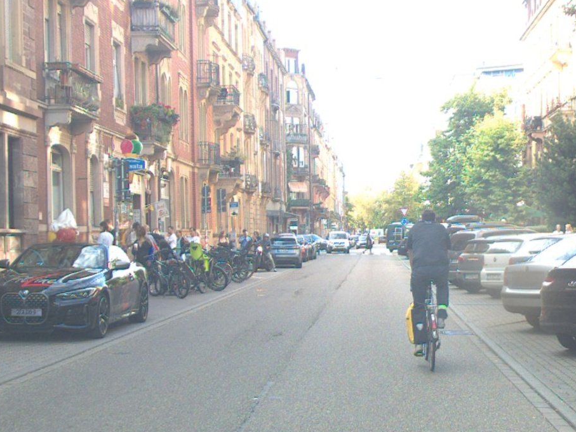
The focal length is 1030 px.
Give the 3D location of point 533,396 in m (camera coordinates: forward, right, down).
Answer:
(9.73, 2.37, 1.67)

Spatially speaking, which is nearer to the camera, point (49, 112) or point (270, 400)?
point (270, 400)

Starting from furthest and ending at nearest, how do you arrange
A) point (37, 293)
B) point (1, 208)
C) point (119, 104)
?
point (119, 104), point (1, 208), point (37, 293)

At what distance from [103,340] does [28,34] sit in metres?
11.5

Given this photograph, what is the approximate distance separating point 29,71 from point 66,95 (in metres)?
1.99

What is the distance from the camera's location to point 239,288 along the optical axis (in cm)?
3076

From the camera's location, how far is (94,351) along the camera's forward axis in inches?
554

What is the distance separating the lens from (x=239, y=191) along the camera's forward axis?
178 feet

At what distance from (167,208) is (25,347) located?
22.2 m

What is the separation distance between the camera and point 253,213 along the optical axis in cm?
6792

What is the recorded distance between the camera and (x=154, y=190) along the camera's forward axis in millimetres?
38668

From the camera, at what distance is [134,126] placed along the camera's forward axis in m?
35.6

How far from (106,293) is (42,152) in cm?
1093

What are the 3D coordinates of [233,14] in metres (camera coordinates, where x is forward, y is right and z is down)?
(60.57, -3.13, -11.13)

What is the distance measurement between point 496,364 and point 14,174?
14.8 metres

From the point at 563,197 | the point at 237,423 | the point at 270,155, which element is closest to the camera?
the point at 237,423

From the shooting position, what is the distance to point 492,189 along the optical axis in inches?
2838

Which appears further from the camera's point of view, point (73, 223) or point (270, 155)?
point (270, 155)

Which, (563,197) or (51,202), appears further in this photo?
(563,197)

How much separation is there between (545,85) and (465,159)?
294 inches

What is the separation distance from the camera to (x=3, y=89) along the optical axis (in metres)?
23.0

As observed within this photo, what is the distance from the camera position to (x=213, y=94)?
49.4 m

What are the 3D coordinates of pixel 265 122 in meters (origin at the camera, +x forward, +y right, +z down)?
(76.52, -1.64, -6.59)
